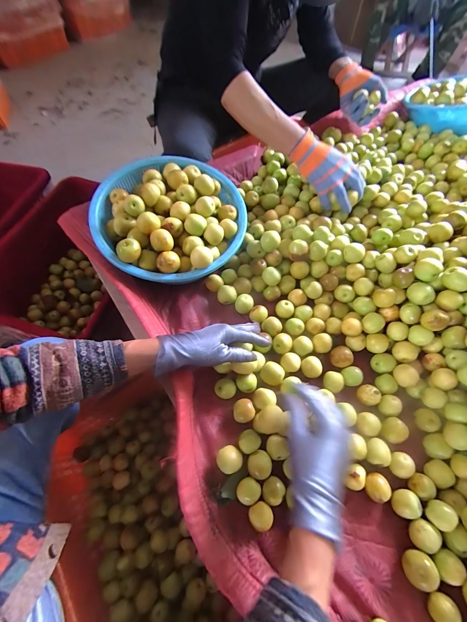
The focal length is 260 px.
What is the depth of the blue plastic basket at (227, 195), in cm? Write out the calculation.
Edge pixels: (88, 220), (247, 220)
Actual span ≈ 29.3 cm
Span in the image = 247 − 88 = 159 px
Depth = focal length × actual span / span in the image = 260 × 29.3 / 159 = 47.9 cm
